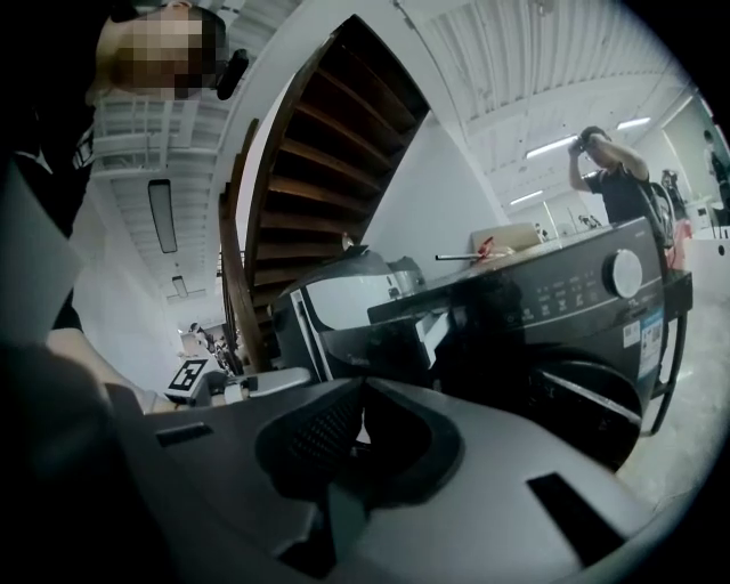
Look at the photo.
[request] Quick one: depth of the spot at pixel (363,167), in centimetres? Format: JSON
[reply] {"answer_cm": 147.9}
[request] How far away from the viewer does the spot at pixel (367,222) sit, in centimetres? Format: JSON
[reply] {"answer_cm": 193.7}
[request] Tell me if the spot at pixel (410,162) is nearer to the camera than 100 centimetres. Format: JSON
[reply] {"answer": false}
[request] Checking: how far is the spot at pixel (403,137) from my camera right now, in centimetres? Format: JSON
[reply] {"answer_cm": 145.7}
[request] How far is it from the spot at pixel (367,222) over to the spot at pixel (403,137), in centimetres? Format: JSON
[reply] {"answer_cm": 105.8}
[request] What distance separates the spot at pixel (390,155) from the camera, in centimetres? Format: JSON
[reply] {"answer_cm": 158.6}
